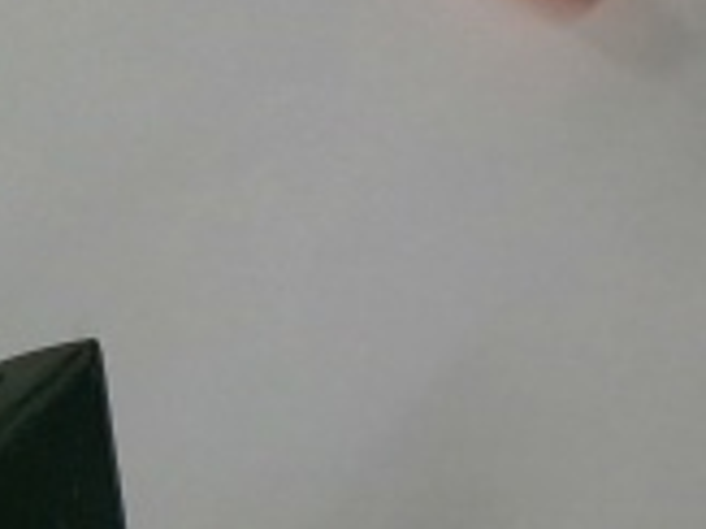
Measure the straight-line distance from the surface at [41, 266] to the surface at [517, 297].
10.2 centimetres.

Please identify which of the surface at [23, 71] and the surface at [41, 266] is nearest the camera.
The surface at [41, 266].

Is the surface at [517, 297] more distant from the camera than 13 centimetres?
Yes.

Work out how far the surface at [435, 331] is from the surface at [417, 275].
1.5 centimetres.

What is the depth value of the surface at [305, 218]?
22.0 centimetres.

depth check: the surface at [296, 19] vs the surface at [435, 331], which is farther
The surface at [296, 19].

